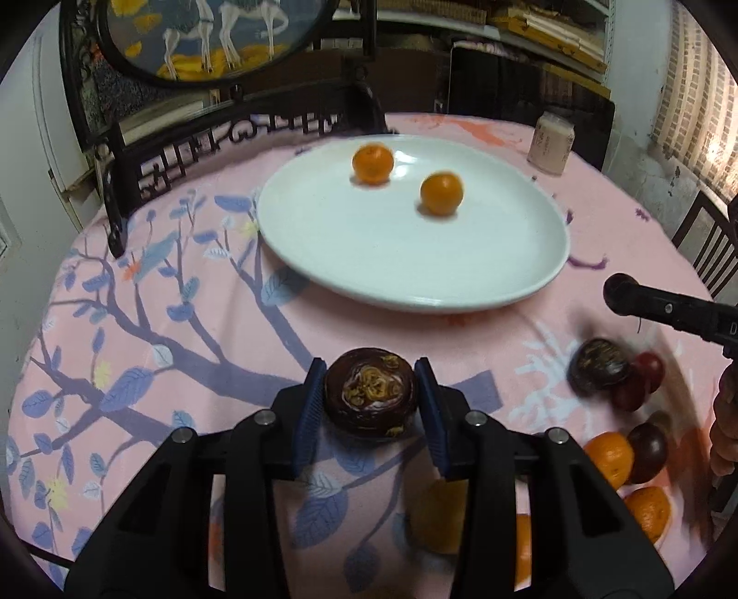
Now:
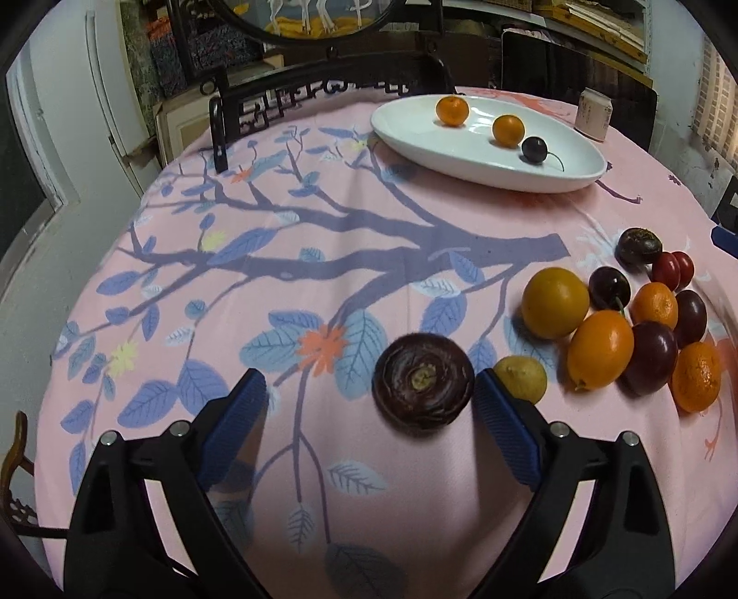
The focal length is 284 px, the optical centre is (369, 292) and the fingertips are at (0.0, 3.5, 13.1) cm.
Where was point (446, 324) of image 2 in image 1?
[322, 527]
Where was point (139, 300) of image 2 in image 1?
[55, 432]
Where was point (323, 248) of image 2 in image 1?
[194, 414]
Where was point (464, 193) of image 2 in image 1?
[367, 317]
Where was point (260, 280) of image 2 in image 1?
[142, 445]
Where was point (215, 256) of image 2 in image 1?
[104, 398]
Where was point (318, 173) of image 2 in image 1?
[199, 281]
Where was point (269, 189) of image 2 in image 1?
[150, 301]
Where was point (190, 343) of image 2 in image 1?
[102, 500]
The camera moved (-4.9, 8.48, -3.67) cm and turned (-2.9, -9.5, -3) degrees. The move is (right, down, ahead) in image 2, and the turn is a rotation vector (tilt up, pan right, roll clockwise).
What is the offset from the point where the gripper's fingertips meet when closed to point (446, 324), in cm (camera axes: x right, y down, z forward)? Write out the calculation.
In image 1: (322, 527)
Lens distortion: too large to triangulate
Depth by eye ≈ 13.8 cm
Right of the camera ≈ 3.9 cm
Down from the camera ≈ 1.6 cm
From the fingertips = (right, down, depth) − fingertips = (3.9, 1.6, 13.8) − (0.0, 3.5, 13.1) = (3.9, -1.9, 0.7) cm
Between the fingers? maybe
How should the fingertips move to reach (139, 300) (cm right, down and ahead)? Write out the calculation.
In image 1: (55, 432)
Lens distortion: too large to triangulate
Depth by eye ≈ 16.9 cm
Right of the camera ≈ -18.1 cm
Down from the camera ≈ 0.6 cm
From the fingertips = (right, down, depth) − fingertips = (-18.1, 0.6, 16.9) − (0.0, 3.5, 13.1) = (-18.1, -2.9, 3.8) cm
Between the fingers? no
